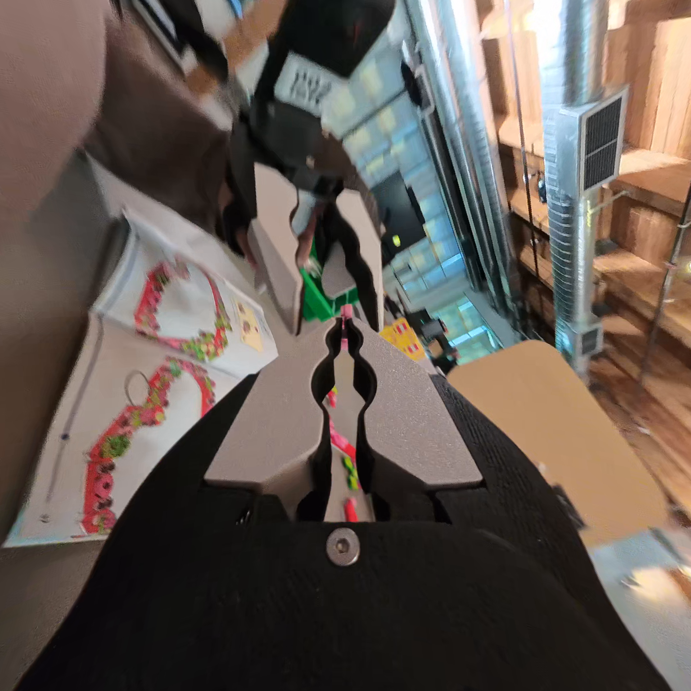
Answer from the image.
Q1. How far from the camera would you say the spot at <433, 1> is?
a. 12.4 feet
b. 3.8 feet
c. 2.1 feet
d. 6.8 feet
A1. a.

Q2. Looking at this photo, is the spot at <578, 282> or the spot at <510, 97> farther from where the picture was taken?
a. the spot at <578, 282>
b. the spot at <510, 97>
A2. b.

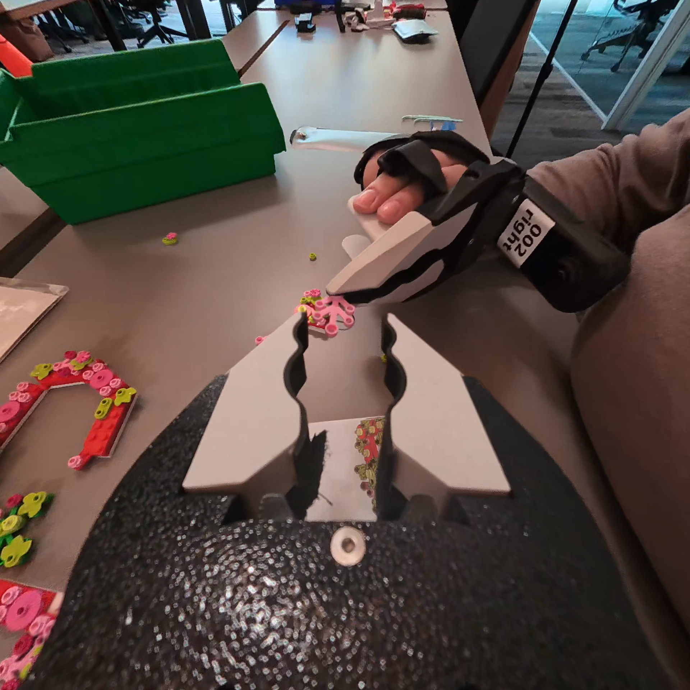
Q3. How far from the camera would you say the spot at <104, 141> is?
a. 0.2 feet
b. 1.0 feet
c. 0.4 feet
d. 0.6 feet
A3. b.

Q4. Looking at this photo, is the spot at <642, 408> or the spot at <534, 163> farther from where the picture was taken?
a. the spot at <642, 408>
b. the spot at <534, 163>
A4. b.

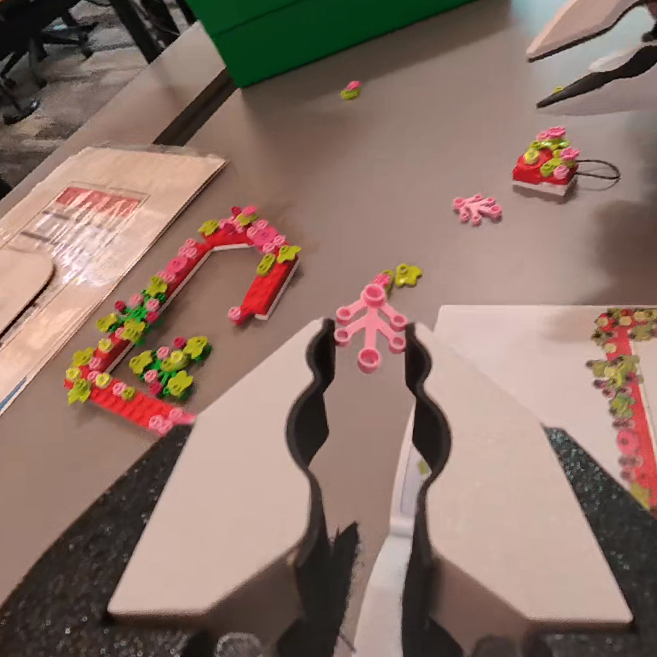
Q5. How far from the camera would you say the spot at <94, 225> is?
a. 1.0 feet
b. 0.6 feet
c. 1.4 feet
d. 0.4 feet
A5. c.

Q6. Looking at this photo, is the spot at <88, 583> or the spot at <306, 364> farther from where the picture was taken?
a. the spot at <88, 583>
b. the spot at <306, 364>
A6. b.

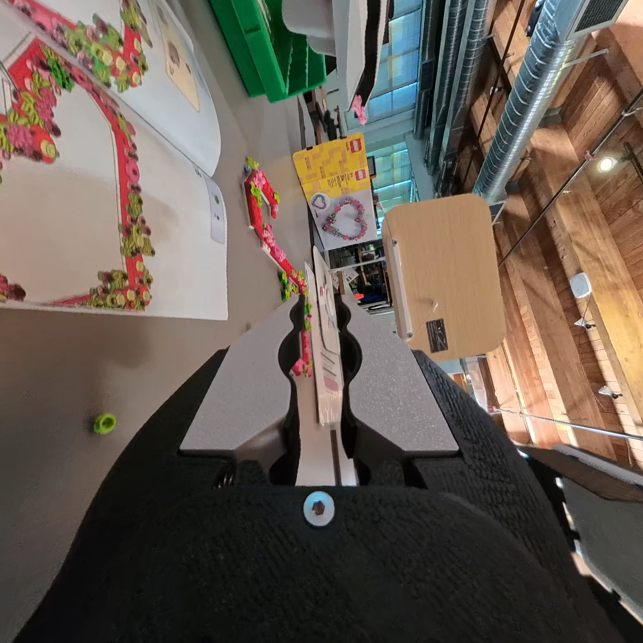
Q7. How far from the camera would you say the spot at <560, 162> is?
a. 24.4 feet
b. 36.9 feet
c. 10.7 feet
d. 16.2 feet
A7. c.

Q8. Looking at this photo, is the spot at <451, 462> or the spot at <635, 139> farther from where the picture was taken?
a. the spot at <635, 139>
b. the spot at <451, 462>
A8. a.

